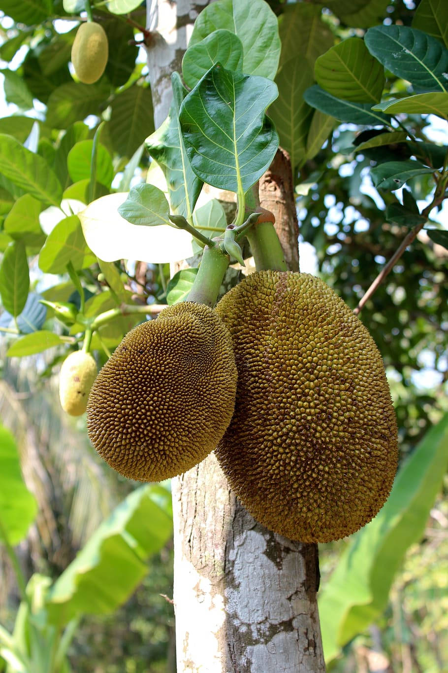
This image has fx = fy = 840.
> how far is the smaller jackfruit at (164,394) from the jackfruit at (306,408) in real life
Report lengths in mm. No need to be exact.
166 mm
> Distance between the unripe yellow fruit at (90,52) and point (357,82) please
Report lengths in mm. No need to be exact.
431 mm
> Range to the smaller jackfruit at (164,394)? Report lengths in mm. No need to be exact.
923 mm
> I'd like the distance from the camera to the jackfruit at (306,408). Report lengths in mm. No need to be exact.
962 mm
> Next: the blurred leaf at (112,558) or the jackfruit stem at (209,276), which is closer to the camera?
The jackfruit stem
